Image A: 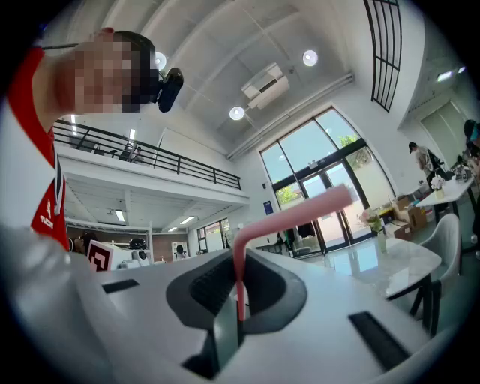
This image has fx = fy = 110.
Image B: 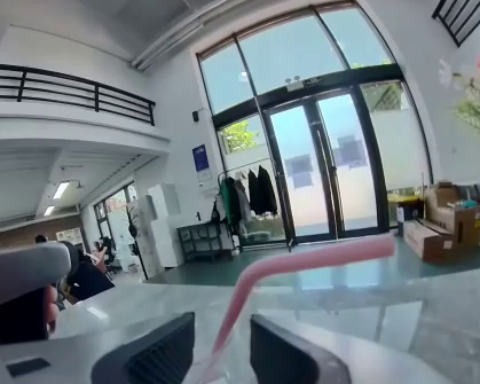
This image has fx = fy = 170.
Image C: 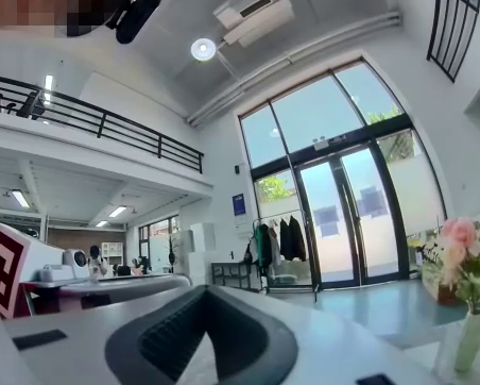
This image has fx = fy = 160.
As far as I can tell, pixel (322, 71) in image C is three hundred twenty-two centimetres from the camera.
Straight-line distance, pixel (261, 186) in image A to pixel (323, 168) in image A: two hundred twenty centimetres.
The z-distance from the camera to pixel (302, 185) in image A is three hundred forty-four centimetres.
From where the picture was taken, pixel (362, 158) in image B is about two hundred fifty centimetres away.
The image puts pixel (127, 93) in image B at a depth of two hundred ninety-one centimetres.
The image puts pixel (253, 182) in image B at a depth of two hundred seventy-two centimetres.
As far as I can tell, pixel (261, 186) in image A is four hundred fifteen centimetres from the camera.
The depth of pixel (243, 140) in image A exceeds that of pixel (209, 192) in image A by one hundred sixty-seven centimetres.
